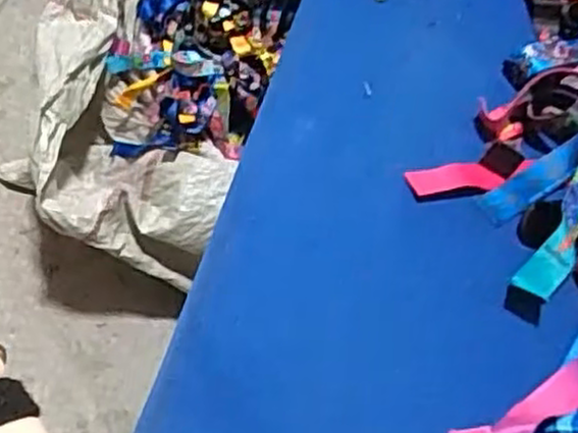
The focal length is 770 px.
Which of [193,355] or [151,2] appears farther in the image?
[151,2]

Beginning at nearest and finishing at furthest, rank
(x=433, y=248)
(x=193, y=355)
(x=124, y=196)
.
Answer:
1. (x=193, y=355)
2. (x=433, y=248)
3. (x=124, y=196)

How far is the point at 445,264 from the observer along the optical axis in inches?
17.61

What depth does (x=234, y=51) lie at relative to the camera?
1.040 meters

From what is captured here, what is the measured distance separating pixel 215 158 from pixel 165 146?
72 mm

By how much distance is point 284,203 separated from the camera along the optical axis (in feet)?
1.437

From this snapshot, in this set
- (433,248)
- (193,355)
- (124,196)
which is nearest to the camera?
(193,355)

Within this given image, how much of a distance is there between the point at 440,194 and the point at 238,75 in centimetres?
61.2

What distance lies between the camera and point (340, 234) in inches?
17.37

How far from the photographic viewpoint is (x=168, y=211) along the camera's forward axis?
1025 millimetres

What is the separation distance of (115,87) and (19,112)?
295 mm

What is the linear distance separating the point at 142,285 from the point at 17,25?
576 mm

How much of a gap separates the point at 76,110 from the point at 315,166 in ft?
1.950

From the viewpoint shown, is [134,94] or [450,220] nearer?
[450,220]

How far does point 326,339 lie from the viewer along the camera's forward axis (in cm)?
40.7

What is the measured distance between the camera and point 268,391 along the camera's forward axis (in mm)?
381

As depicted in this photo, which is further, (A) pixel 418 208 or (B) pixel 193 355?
(A) pixel 418 208

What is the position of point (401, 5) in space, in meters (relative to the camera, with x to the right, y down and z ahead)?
(0.074, -0.144, 0.544)

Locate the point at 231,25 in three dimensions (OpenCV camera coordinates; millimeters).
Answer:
(-79, -262, 1058)

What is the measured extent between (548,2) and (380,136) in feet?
0.626

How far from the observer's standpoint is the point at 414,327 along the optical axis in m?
0.422

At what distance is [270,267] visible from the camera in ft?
1.367

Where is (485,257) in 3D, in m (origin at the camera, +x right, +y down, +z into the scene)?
(0.108, 0.023, 0.458)
